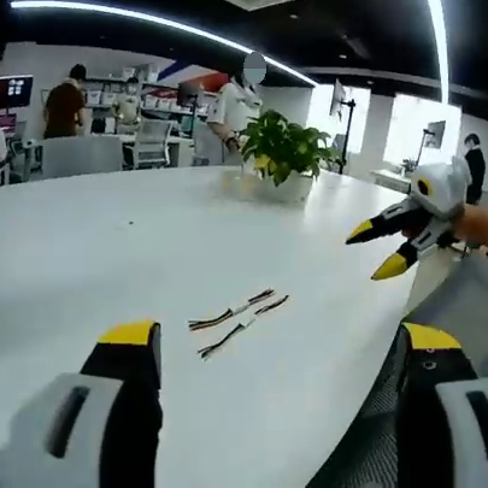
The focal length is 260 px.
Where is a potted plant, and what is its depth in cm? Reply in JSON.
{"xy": [287, 151], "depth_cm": 88.7}
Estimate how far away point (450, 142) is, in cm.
429.8
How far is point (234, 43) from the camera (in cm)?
425.7
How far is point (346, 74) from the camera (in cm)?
514.5
